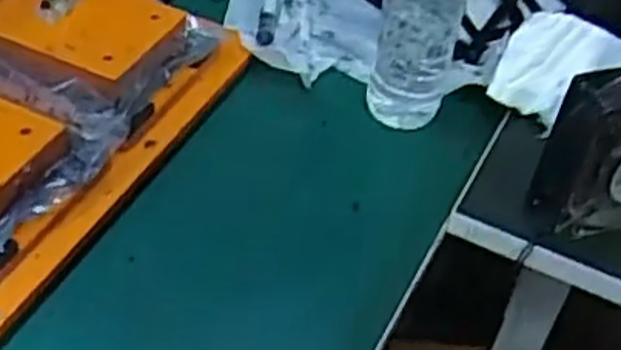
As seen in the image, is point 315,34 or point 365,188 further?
point 315,34

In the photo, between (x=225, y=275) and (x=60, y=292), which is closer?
(x=60, y=292)

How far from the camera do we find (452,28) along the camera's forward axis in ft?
2.052

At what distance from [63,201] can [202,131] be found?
13.9 cm

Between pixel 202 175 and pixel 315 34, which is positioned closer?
pixel 202 175

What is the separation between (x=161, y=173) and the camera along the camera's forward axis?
0.616 metres

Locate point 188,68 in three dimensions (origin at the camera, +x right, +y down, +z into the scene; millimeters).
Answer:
(-94, -82, 663)

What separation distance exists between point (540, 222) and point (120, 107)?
302mm

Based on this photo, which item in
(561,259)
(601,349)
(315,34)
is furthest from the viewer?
(601,349)

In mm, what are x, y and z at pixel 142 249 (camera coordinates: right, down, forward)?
(-114, 50, 581)

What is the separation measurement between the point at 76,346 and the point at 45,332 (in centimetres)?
2.3

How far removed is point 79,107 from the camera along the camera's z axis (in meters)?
0.591

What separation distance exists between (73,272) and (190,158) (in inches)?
5.06

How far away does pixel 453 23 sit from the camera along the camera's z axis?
633 mm

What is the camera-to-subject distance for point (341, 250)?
0.640 metres

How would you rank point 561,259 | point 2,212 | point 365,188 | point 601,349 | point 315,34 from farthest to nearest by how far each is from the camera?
point 601,349, point 315,34, point 365,188, point 561,259, point 2,212

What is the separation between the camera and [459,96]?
70.3cm

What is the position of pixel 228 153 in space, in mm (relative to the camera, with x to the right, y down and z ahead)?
(-61, -16, 642)

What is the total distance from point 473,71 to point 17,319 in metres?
0.404

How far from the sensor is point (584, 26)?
2.219ft

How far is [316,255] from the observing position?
0.635 metres

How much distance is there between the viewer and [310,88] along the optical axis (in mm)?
710

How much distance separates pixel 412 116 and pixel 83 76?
0.254 meters
